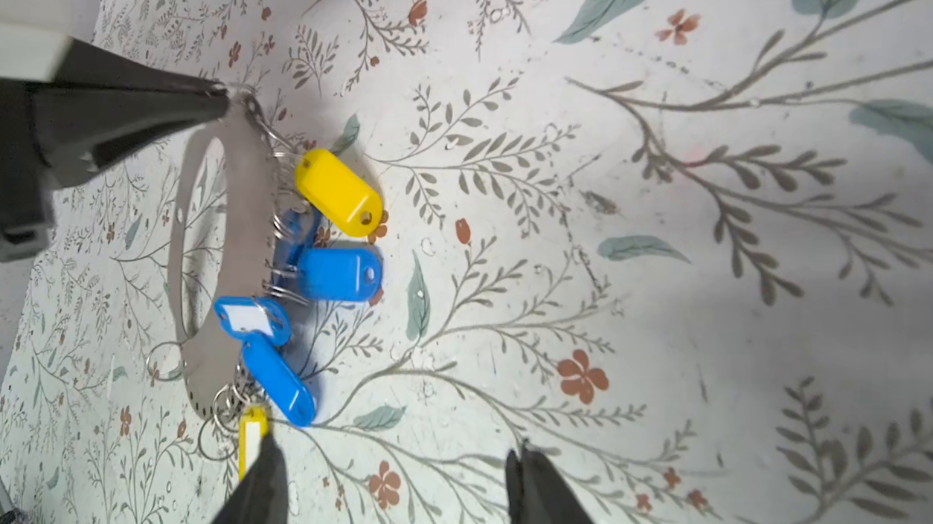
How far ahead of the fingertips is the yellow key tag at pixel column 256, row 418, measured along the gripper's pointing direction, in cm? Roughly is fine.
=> 10 centimeters.
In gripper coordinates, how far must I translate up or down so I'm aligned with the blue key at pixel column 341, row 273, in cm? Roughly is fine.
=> 4 centimeters down.
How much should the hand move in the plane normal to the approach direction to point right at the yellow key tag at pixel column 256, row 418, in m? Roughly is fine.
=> 0.07 meters left, 0.11 meters down.
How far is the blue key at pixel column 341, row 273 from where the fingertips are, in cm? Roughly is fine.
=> 12 centimeters.
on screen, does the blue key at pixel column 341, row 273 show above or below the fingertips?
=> Above.
